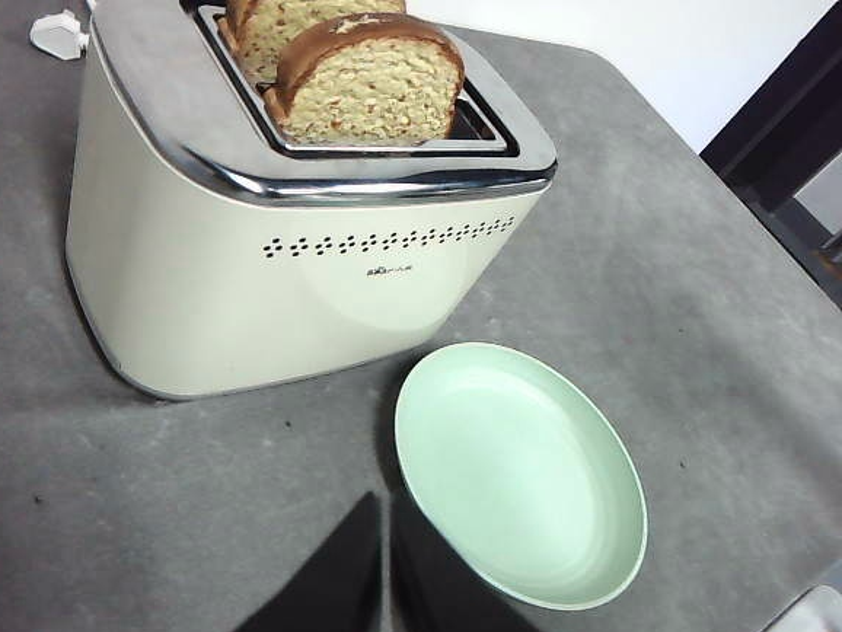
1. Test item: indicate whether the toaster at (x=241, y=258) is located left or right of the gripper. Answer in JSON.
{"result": "left"}
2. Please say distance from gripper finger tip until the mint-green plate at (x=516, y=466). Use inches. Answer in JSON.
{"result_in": 15.0}
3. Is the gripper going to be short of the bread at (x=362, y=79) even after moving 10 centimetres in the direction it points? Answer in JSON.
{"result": true}
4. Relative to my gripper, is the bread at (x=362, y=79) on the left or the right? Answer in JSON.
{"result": "left"}
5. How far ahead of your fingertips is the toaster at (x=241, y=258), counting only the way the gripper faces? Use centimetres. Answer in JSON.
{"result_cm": 19.0}
